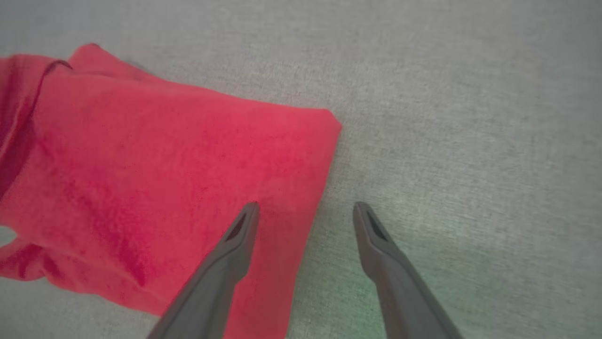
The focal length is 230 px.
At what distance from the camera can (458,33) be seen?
0.17m

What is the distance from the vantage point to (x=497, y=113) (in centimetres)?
14.7

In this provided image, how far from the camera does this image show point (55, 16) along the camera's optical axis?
28.8 centimetres

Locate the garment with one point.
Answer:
(164, 179)

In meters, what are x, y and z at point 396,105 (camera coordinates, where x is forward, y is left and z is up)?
(0.158, -0.066, 0.043)

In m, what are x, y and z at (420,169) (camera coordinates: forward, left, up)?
(0.143, -0.074, -0.001)

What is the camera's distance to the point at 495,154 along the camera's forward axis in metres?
0.14

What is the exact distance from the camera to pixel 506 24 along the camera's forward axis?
17.1 centimetres

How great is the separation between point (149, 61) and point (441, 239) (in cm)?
27.5

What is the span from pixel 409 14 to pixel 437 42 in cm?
3.6

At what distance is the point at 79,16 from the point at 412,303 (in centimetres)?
43.9

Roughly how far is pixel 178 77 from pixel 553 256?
28.6 centimetres

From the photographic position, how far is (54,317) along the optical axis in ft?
0.58

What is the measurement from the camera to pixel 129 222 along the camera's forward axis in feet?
0.43

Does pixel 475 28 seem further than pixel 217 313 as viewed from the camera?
Yes

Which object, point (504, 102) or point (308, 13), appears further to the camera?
point (308, 13)

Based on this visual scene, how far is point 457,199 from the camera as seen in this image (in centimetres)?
13.5

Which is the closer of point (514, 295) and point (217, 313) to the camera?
point (217, 313)
